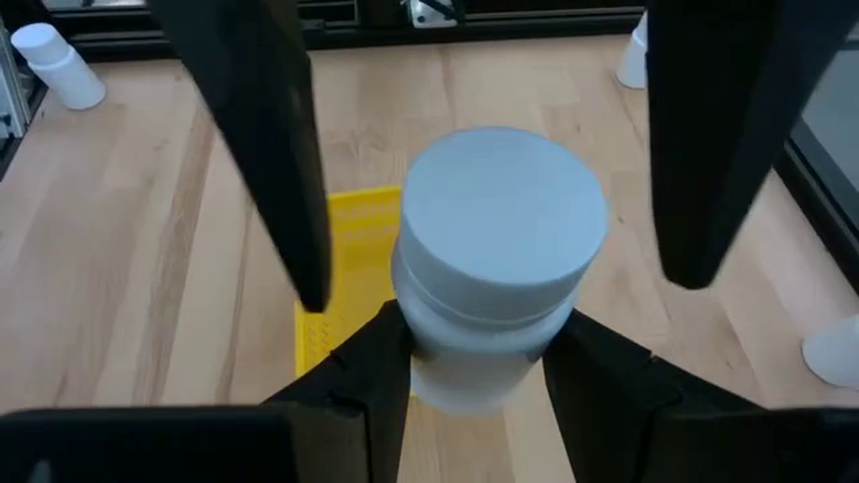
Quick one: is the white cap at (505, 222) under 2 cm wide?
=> No
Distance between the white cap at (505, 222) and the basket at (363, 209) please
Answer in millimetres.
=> Just about 267 mm.
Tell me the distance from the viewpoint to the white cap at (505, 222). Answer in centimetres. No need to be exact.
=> Somewhere near 7 cm.
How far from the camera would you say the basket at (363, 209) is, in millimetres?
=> About 328 mm from the camera.
